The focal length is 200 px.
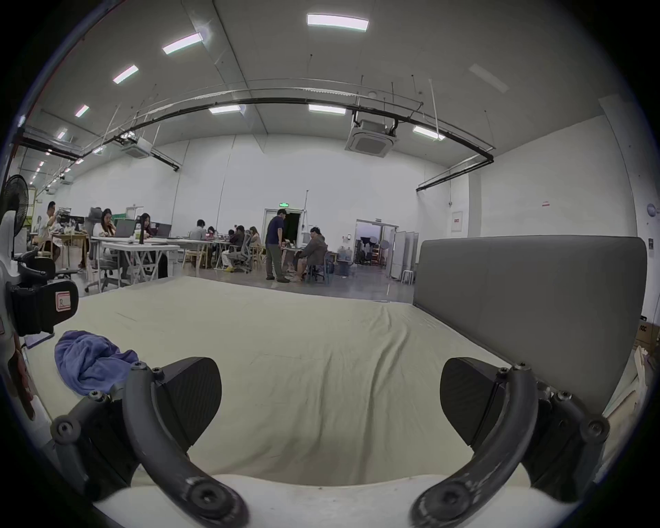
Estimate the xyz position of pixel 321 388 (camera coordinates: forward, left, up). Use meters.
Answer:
(0.432, 0.021, -0.314)

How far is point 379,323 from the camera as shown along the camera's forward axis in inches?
37.40

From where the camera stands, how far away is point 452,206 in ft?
23.506

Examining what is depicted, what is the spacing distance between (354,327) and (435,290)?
643 millimetres

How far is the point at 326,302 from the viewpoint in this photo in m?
1.268

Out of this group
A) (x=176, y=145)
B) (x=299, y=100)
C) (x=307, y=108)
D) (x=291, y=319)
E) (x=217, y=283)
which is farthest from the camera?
(x=176, y=145)

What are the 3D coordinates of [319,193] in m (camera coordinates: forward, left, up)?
(7.073, 0.381, 2.696)

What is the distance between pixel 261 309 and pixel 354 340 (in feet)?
1.651

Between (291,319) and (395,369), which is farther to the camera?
(291,319)

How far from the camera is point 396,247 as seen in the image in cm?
703.7

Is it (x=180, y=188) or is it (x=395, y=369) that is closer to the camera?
(x=395, y=369)

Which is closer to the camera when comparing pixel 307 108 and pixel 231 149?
pixel 307 108

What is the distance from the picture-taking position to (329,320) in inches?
36.98

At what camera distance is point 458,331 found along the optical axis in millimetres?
844

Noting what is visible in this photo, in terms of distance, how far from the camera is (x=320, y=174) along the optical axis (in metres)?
7.010

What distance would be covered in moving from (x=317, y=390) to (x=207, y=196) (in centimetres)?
860.0

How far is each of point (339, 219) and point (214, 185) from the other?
17.500ft

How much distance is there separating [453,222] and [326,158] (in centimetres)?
587.0

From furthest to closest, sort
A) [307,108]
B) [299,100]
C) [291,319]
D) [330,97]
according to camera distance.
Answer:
[307,108] > [330,97] > [299,100] > [291,319]

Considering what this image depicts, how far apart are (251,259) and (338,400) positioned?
197.61 inches

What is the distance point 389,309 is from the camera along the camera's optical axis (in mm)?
1230

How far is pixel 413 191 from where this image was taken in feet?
23.933

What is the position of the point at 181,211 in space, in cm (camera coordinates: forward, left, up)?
(663.3, 637.2, 228.2)
